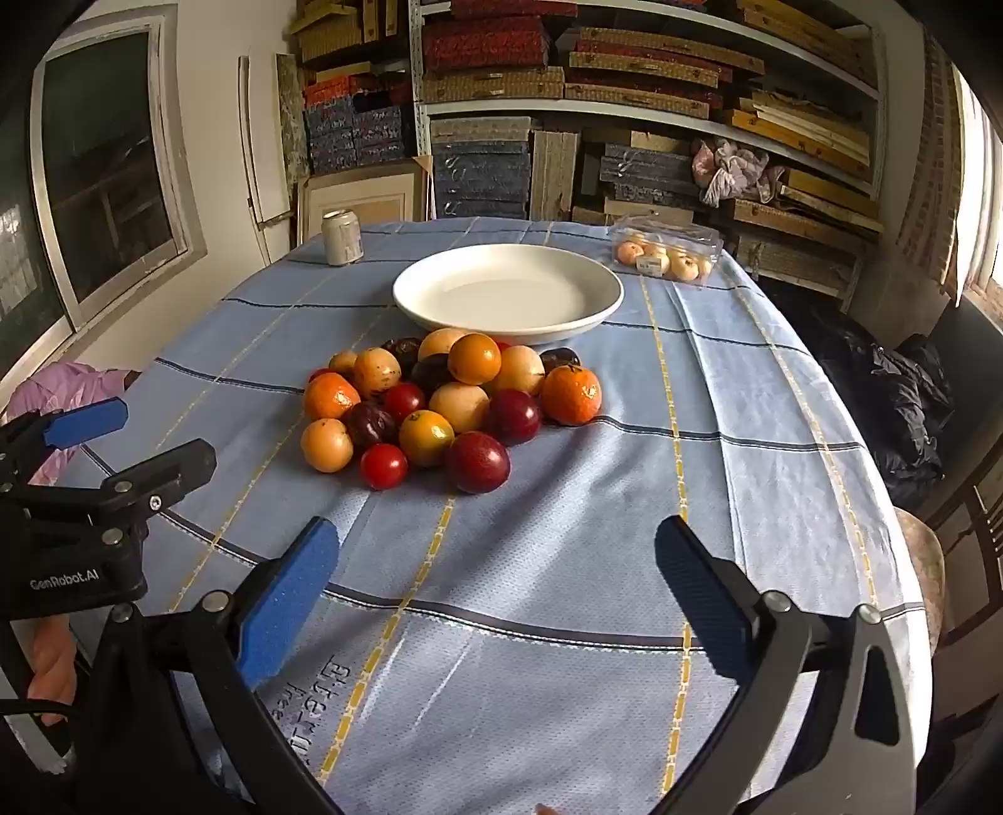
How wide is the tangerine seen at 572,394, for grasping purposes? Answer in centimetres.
4.5 centimetres
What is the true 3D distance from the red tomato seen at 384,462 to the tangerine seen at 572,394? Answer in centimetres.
13.9 centimetres
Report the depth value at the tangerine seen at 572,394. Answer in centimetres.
27.4 centimetres
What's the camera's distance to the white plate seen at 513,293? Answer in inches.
17.9 inches
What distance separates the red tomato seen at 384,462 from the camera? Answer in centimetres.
23.9 centimetres
